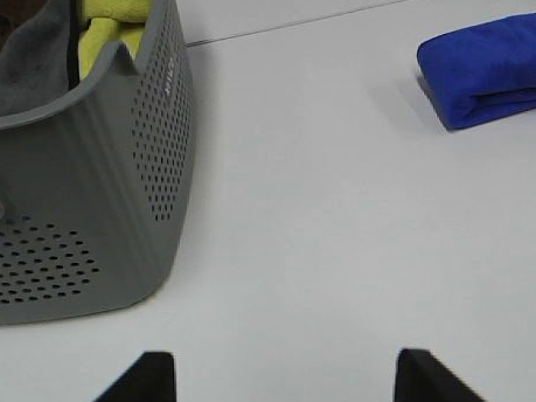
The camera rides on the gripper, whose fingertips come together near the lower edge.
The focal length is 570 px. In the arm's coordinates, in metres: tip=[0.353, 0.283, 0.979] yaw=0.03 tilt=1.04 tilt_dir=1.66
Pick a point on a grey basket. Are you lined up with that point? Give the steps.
Grey basket: at (88, 219)
Spot straight below the gripper: below the picture
Offset right in the picture ≈ -0.135 m
Offset up in the picture ≈ 0.189 m
Picture right, in the arm's axes = (cos(yaw), sin(yaw)) = (cos(0.03), sin(0.03)) = (1.000, 0.030)
Picture up, in the arm's axes = (-sin(yaw), cos(yaw)) = (-0.030, 1.000)
Move = offset right × picture right + offset up × picture up = -0.135 × (1.000, 0.030) + 0.189 × (-0.030, 1.000) = (-0.141, 0.185) m
Goal = tip + move = (0.353, 0.283) + (-0.141, 0.185) = (0.212, 0.468) m
Distance to move = √((-0.141)² + 0.185²) = 0.233 m
Lined up (within 0.02 m)? 0.233 ≥ 0.02, so no
